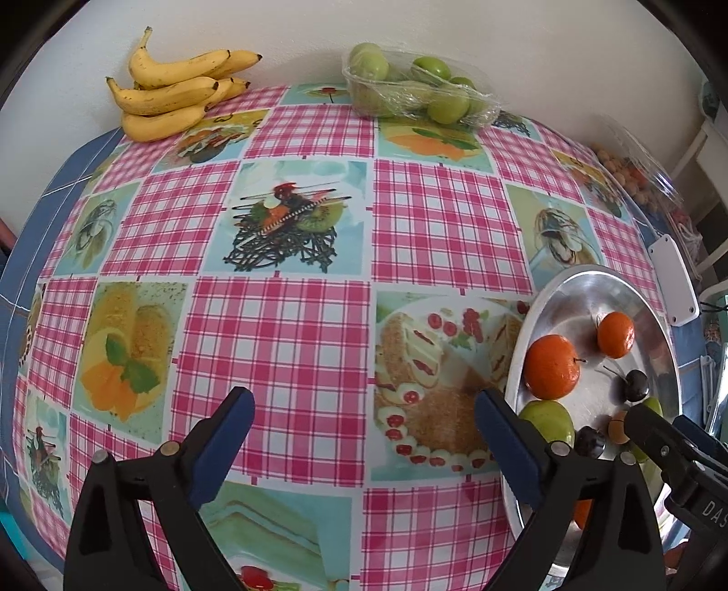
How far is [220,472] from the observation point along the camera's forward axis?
7.2cm

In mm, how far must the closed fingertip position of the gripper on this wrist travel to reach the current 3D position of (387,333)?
45

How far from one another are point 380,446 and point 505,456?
80 millimetres

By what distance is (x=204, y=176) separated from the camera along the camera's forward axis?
0.212 meters

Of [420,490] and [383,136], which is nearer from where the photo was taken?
[420,490]

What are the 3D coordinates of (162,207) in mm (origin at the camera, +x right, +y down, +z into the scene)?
(-188, -99, 199)

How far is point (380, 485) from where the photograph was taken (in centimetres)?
13.4

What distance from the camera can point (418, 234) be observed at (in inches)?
7.74

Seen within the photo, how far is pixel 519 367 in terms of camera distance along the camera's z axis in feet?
0.422

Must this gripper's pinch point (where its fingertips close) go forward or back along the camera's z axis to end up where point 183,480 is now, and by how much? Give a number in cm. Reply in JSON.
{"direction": "back", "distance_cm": 7.6}

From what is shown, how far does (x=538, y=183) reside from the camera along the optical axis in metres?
0.233

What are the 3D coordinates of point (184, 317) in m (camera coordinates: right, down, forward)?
(-0.122, 0.003, 0.163)

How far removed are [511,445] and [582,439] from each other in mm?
116

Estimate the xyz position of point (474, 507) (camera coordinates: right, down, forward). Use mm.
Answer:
(67, 117, 128)

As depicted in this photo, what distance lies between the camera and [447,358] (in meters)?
0.163

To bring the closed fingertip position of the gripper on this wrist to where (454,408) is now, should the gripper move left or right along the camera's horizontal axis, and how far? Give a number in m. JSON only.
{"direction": "right", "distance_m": 0.054}

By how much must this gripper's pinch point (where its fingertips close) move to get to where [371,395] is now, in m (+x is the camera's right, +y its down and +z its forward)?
(0.005, 0.012, 0.023)

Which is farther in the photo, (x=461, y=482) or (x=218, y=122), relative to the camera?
(x=218, y=122)

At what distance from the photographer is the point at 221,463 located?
7.4cm

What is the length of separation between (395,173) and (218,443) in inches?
9.02

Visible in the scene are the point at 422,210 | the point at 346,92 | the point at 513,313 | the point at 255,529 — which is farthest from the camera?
the point at 346,92

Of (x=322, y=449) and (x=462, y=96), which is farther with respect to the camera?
(x=462, y=96)

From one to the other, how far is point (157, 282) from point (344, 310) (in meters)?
0.147

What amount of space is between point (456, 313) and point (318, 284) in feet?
0.296

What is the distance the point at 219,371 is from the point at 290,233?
0.352 feet

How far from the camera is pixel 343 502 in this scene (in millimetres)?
129

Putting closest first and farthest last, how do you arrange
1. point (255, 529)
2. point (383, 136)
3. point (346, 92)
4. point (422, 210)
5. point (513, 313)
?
point (255, 529), point (513, 313), point (422, 210), point (383, 136), point (346, 92)
